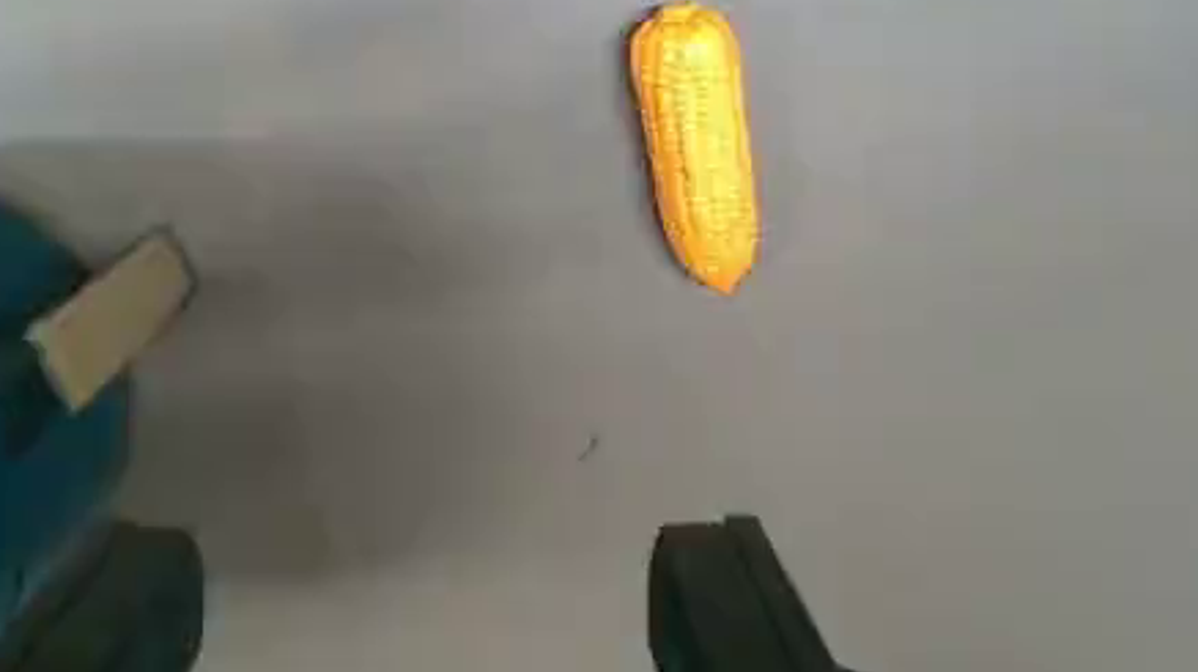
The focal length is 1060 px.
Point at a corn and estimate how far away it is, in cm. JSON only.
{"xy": [686, 61], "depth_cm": 45.0}
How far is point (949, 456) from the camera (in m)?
0.541
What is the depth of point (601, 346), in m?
0.524
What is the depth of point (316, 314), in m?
0.518
